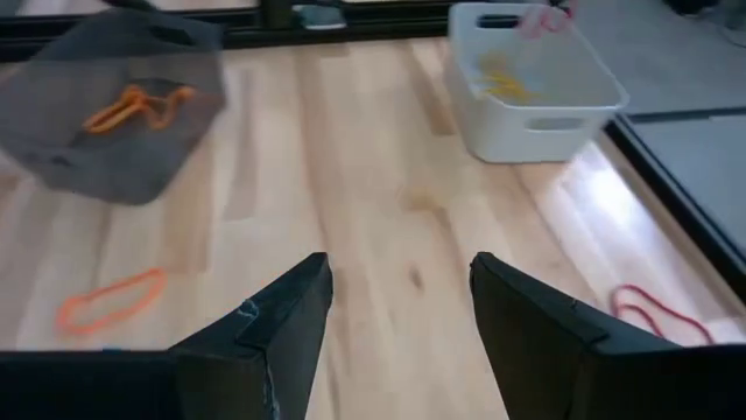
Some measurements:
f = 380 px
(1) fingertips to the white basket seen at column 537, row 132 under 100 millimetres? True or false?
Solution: False
